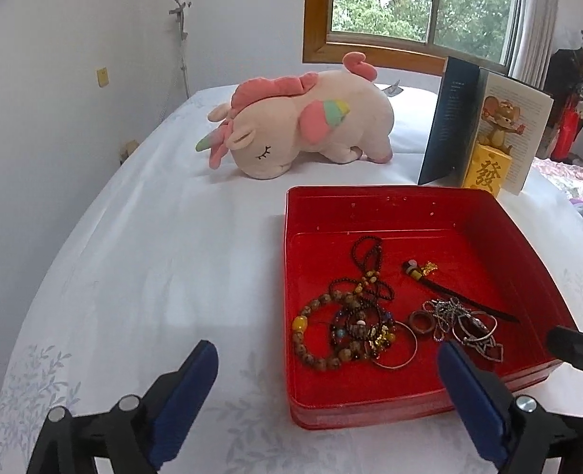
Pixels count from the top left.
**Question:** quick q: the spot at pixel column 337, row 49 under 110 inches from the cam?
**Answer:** yes

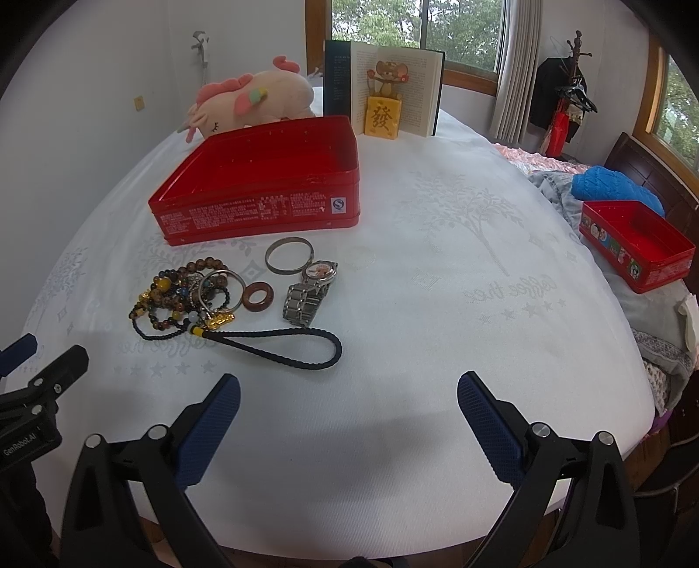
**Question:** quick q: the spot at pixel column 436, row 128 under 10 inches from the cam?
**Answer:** no

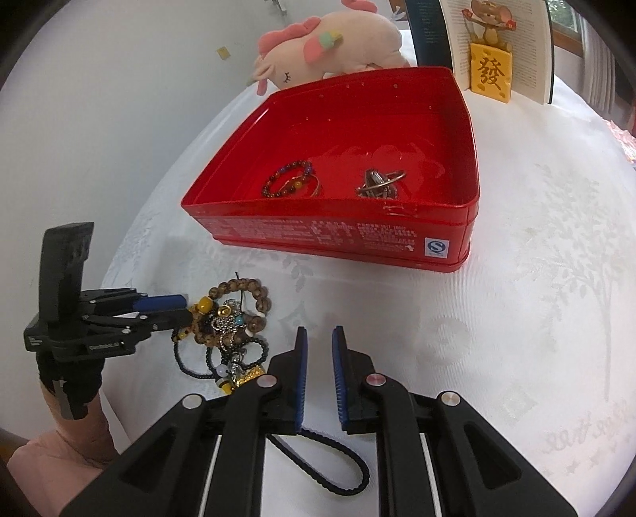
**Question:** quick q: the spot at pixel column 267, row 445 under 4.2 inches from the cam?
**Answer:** no

